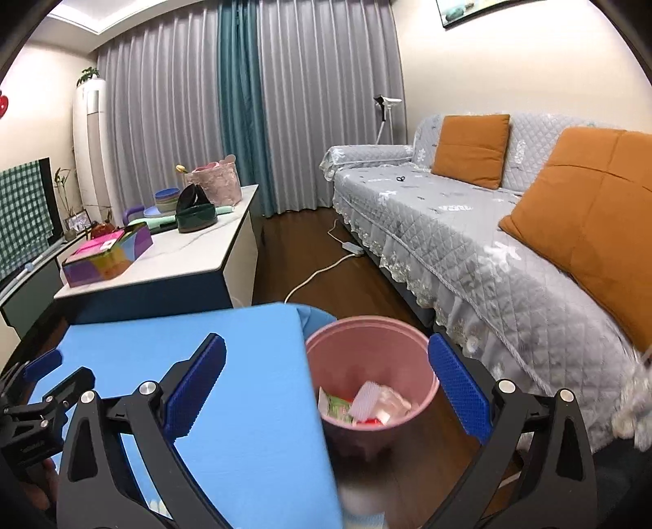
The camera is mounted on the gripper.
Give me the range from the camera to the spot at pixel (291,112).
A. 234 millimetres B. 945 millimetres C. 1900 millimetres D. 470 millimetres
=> C. 1900 millimetres
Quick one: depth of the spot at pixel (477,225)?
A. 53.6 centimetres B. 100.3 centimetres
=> A. 53.6 centimetres
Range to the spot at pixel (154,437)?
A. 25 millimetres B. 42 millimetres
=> B. 42 millimetres
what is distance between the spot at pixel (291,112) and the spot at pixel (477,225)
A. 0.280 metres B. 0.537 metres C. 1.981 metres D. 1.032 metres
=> C. 1.981 metres
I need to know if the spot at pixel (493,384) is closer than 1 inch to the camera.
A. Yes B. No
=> B. No
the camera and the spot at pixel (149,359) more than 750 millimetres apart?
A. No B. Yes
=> A. No
